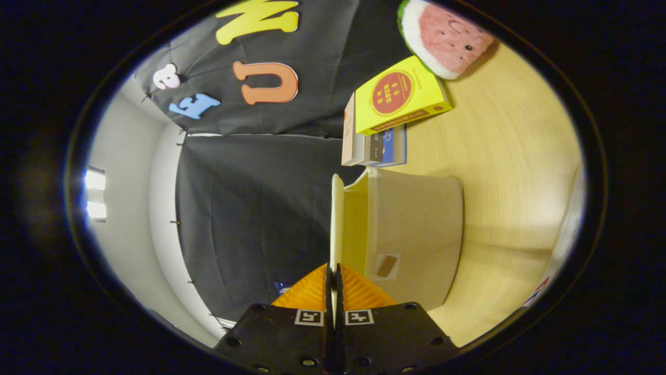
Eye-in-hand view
Using depth, how far is the small brown label near (386,266) from the spot at (469,246), in meters? Roughly is fine. -> About 0.15 m.
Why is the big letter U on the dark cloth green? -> It's orange, not green.
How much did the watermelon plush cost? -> The photo can't tell us that.
What depth would a depth sensor at the camera report for the beige storage box near (416,234), in meters? Roughly is fine. -> About 0.18 m.
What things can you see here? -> A watermelon-slice plush, a yellow box, other small boxes, a beige bin, colorful letters, black cloth and gripper fingers.
camera distance: the spot at (392,136) less than the spot at (302,195)? -> Yes.
Which is farther out, the small brown label near (386,266) or the spot at (469,214)? -> The spot at (469,214).
